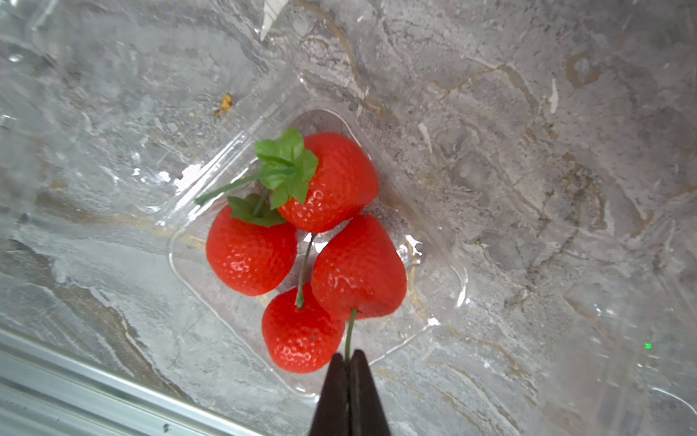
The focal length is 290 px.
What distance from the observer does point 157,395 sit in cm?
19.5

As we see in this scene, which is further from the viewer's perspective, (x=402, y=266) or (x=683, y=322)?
(x=683, y=322)

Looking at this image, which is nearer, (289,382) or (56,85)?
(56,85)

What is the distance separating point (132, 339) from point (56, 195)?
0.090 m

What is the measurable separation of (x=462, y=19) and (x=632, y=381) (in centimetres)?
20.3

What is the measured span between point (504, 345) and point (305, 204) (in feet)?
0.451

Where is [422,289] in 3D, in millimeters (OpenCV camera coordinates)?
(40, 35, 155)

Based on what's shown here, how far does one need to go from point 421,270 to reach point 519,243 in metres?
0.050

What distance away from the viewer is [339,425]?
0.225ft

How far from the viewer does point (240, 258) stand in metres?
0.115

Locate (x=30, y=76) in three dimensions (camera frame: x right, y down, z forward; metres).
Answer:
(-0.154, -0.064, 0.136)

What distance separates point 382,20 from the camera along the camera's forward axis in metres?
0.117

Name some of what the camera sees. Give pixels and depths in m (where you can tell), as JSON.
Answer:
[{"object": "strawberry", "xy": [358, 267], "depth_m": 0.109}, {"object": "clear clamshell container", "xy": [444, 295]}, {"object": "marble-patterned bench", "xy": [576, 131], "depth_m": 0.125}]

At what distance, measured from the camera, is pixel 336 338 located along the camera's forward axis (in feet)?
0.439

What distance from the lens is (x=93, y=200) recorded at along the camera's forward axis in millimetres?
154

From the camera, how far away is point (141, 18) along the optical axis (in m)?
0.124

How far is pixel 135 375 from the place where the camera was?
190 mm
